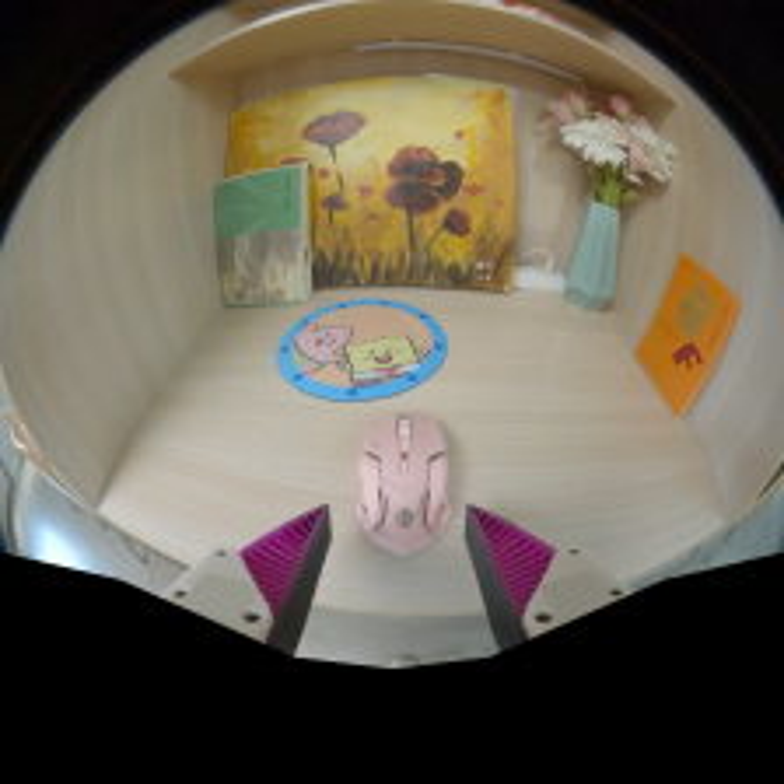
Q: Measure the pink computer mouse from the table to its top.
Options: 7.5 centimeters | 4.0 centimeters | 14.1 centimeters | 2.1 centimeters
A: 4.0 centimeters
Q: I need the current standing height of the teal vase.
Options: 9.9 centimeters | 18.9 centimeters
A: 18.9 centimeters
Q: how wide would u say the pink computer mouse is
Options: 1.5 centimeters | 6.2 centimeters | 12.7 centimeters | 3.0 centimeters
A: 6.2 centimeters
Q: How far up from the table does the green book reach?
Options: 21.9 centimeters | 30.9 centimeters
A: 21.9 centimeters
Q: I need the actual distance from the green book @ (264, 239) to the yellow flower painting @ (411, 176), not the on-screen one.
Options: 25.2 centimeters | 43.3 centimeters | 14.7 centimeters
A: 25.2 centimeters
